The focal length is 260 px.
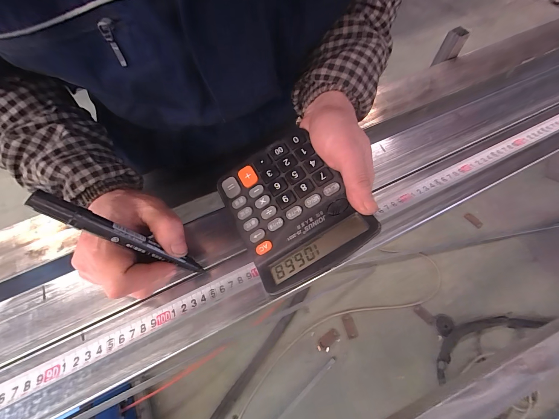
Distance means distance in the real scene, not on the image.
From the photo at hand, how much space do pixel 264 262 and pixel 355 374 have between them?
980mm

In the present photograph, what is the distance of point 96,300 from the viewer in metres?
0.254

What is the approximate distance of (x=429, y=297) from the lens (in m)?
1.100

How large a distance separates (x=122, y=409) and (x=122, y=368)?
2.719 feet

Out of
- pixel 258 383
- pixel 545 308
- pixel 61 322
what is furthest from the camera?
pixel 545 308

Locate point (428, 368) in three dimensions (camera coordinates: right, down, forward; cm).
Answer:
(57.5, 61.1, 98.4)

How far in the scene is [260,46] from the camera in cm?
21.0

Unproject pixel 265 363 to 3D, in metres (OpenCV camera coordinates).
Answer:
(-0.053, 0.599, 0.993)

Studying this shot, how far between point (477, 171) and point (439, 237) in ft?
3.322

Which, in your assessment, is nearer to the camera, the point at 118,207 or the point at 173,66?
the point at 173,66

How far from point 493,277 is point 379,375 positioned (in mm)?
746

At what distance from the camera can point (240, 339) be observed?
40.68 inches

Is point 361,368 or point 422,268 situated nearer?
point 361,368

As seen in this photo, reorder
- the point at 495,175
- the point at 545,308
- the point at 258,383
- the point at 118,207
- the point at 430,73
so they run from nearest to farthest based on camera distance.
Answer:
the point at 118,207
the point at 495,175
the point at 430,73
the point at 258,383
the point at 545,308

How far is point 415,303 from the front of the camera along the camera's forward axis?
1.103 metres

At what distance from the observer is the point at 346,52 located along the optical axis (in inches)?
9.81

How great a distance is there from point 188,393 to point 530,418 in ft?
4.136

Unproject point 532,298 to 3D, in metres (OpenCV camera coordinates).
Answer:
(1.116, 0.394, 1.128)

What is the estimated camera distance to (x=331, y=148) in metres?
0.233

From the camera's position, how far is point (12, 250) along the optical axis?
340 mm

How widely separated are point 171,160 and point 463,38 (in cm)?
59.5

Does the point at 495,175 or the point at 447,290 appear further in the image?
the point at 447,290

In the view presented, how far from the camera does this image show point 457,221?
50.34 inches
